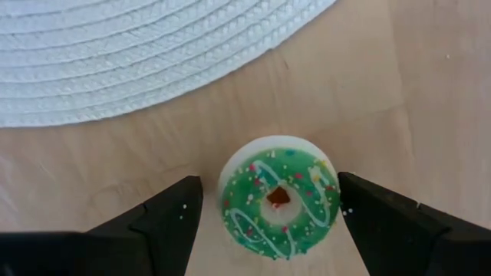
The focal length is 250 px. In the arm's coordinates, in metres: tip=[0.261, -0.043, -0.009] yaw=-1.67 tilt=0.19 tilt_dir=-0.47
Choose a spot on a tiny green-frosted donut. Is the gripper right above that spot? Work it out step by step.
Tiny green-frosted donut: at (280, 197)
Where the gripper would land: (270, 181)
Offset right in the image ≈ 0.001 m
Offset up in the image ≈ 0.000 m
Image right, in the arm's axes = (cos(yaw), sin(yaw)) = (cos(-1.67), sin(-1.67)) = (-0.099, -0.995)
Image up, in the arm's axes = (-sin(yaw), cos(yaw)) = (0.995, -0.099)
Move = offset right * image right + offset up * image up = 0.001 * (-0.099, -0.995) + 0.000 * (0.995, -0.099) = (0.000, -0.001) m
New position = tip + move = (0.261, -0.043) + (0.000, -0.001) = (0.261, -0.044) m
Length of the move = sqrt(0.000^2 + (-0.001)^2) = 0.001 m
Lined up (within 0.02 m)? 0.001 < 0.02, so yes
